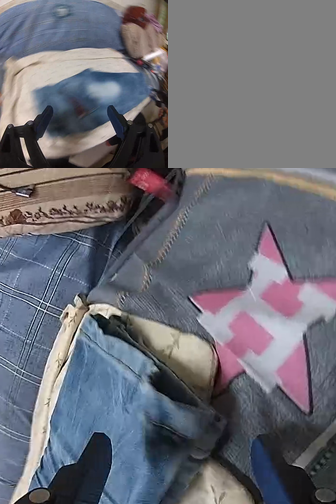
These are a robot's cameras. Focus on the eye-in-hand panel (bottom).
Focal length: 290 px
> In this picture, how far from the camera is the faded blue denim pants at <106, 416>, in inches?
That's 6.8 inches.
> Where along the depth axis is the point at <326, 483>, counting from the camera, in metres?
Close to 0.101 metres.
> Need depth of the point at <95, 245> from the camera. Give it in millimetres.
That's 528 millimetres.
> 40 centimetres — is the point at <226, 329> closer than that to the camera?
Yep.
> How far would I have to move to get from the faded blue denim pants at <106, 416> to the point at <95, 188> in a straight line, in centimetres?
My estimate is 31.5 centimetres.
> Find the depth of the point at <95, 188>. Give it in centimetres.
35.2 centimetres or so.
